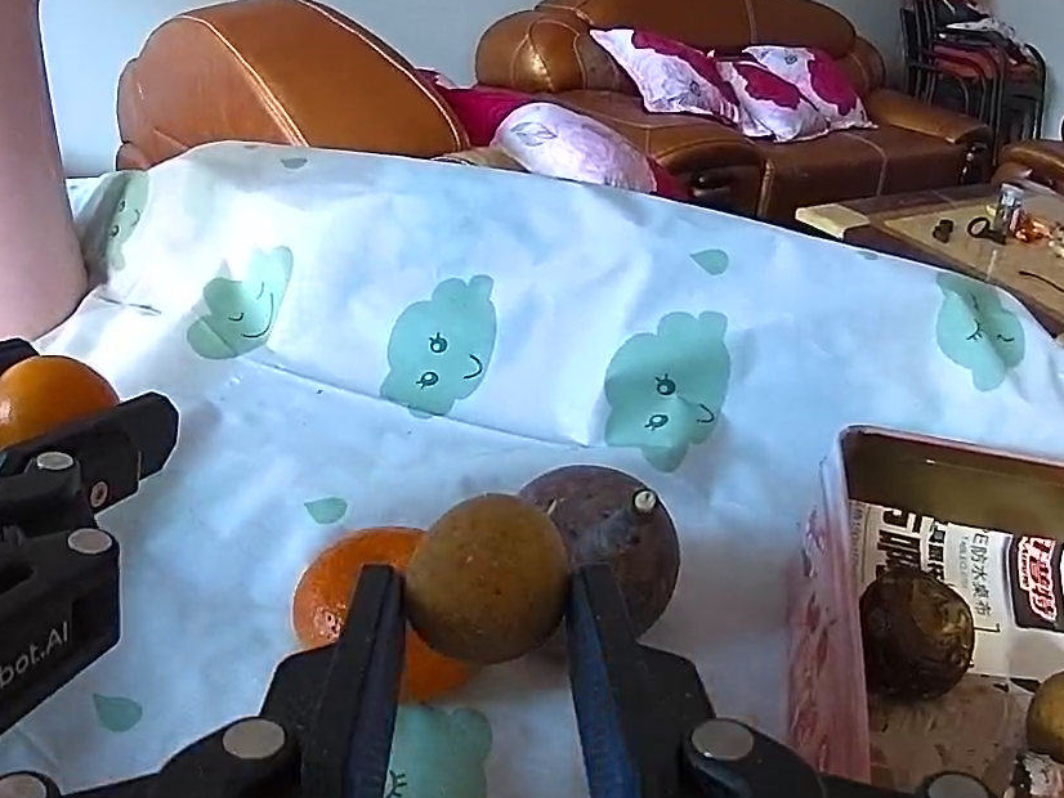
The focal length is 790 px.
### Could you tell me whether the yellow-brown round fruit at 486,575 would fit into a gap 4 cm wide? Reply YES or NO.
YES

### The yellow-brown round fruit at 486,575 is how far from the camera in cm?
It's roughly 11.1 cm from the lens.

